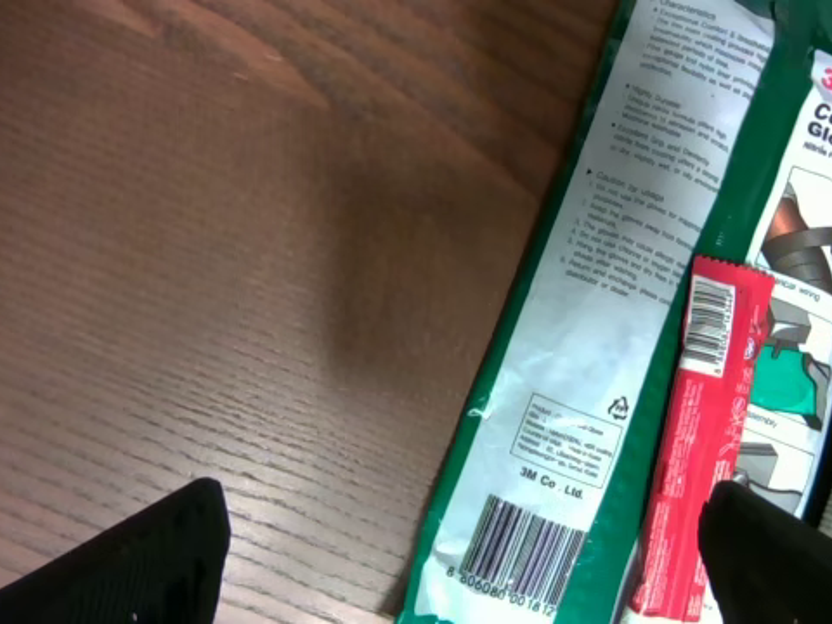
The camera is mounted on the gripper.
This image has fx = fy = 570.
Which way should a wrist camera swing, left or right, to re-center its view from the black printed barcode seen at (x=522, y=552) to the green pack? Answer in JSON.
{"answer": "right"}
Sliding the black printed barcode straight sideways in the image until it meets the green pack, which direction would it travel: left or right? Answer in JSON.
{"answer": "right"}
